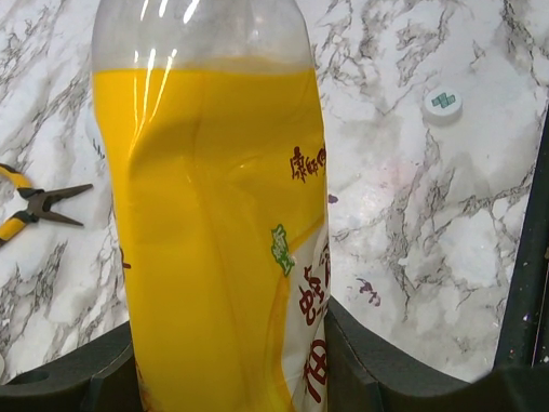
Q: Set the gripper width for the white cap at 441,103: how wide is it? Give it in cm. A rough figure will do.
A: 3
